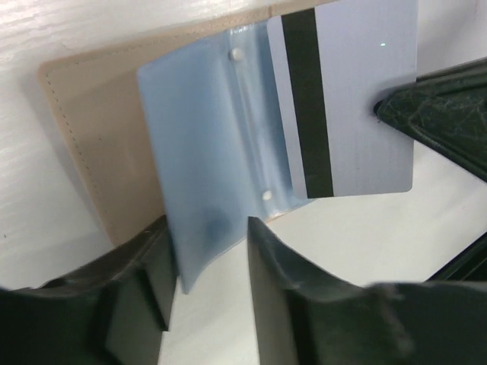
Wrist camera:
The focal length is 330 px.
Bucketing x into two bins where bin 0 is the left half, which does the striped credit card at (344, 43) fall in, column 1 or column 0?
Column 1

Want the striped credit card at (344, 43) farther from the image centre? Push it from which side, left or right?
Left

